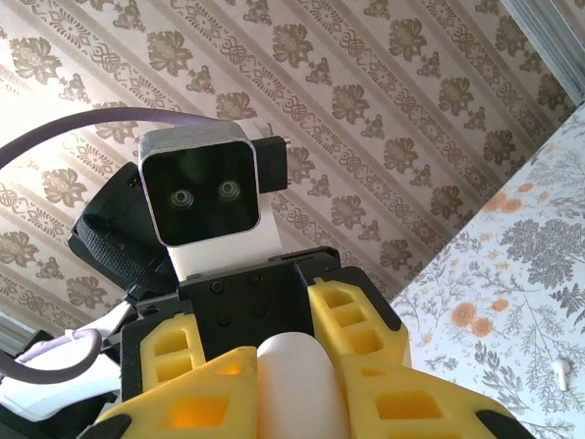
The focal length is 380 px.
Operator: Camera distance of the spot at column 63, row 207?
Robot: 651 millimetres
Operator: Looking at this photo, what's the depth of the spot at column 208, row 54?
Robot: 613 millimetres
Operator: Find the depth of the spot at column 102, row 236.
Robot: 239 millimetres
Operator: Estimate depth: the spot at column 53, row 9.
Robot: 567 millimetres
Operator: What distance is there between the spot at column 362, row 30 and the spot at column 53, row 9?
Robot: 473 millimetres
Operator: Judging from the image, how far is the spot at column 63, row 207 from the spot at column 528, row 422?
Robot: 727 millimetres
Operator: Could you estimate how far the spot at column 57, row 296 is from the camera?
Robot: 695 millimetres
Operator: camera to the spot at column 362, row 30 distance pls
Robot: 631 millimetres
